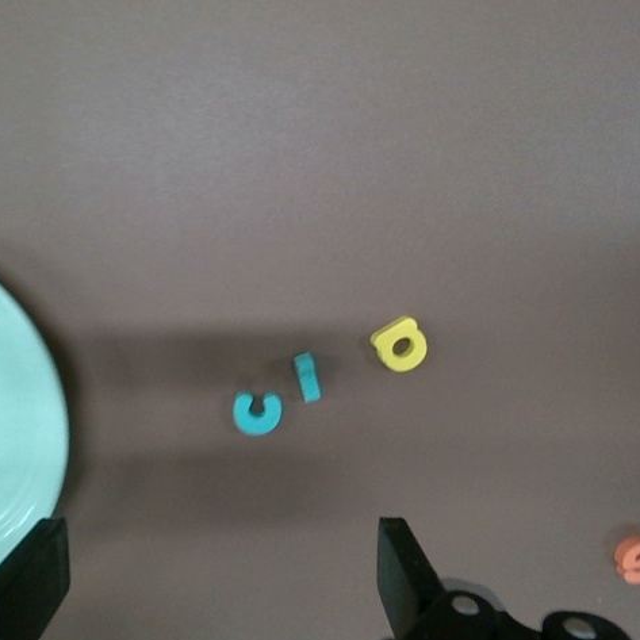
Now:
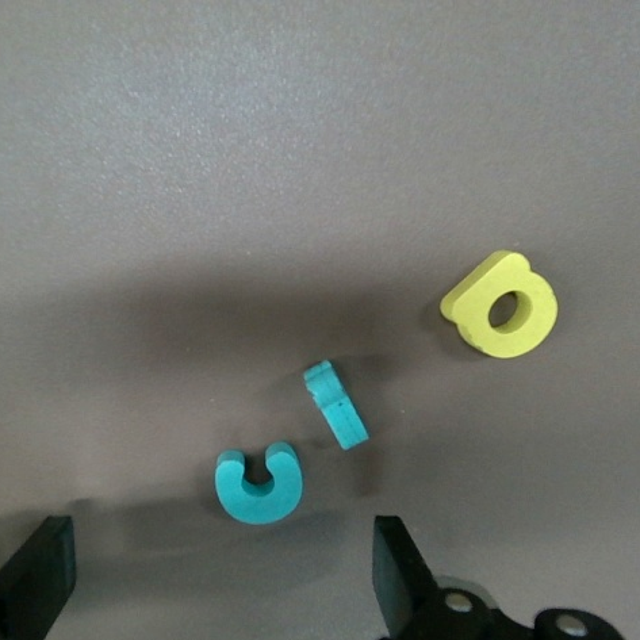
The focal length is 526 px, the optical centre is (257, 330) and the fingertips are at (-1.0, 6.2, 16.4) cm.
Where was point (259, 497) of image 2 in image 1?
[255, 419]
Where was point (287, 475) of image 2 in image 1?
[273, 410]
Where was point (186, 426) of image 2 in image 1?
[223, 374]
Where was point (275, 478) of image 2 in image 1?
[266, 410]
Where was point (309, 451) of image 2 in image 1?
[287, 399]
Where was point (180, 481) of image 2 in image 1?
[212, 404]
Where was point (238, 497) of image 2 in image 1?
[244, 418]
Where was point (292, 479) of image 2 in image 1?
[276, 412]
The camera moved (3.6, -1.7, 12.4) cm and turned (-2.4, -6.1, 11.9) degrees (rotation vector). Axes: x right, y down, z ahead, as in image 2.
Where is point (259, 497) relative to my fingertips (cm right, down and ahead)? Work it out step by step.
In image 1: (255, 419)
Lens distortion: small
Corrected for the turn = (255, 419) rotated by (2.4, 6.1, -11.9) degrees = (327, 390)
Shift in y = 390 - 497 = -107 px
Pixels from centre = 390 - 330 = 60 px
Depth = (focal length * move down - pixels from centre * move ahead) / shift = (526 * (-1.7) - 60 * 12.4) / (-107) = (-894.2 - 744) / (-107) = -1638.2 / (-107) = 15.3 cm
Right of the camera = (x - centre x) * depth / focal length = (259 - 257) * 15.3 / 526 = 0.1 cm
Down from the camera = (y - centre y) * depth / focal length = (497 - 330) * 15.3 / 526 = 4.9 cm
From the fingertips = (right, down, depth) - fingertips = (0.1, 4.9, 15.3) - (-1.0, 6.2, 16.4) = (1.1, -1.3, -1.1) cm
Is that point where the fingertips would close? maybe
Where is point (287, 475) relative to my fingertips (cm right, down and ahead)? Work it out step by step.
In image 1: (273, 410)
Lens distortion: small
Corrected for the turn = (273, 410) rotated by (2.4, 6.1, -11.9) degrees = (343, 378)
Shift in y = 378 - 475 = -97 px
Pixels from centre = 378 - 330 = 48 px
Depth = (focal length * move down - pixels from centre * move ahead) / shift = (526 * (-1.7) - 48 * 12.4) / (-97) = (-894.2 - 595.2) / (-97) = -1489.4 / (-97) = 15.4 cm
Right of the camera = (x - centre x) * depth / focal length = (287 - 257) * 15.4 / 526 = 0.9 cm
Down from the camera = (y - centre y) * depth / focal length = (475 - 330) * 15.4 / 526 = 4.2 cm
From the fingertips = (right, down, depth) - fingertips = (0.9, 4.2, 15.4) - (-1.0, 6.2, 16.4) = (1.9, -2.0, -1.0) cm
Is that point where the fingertips would close? no
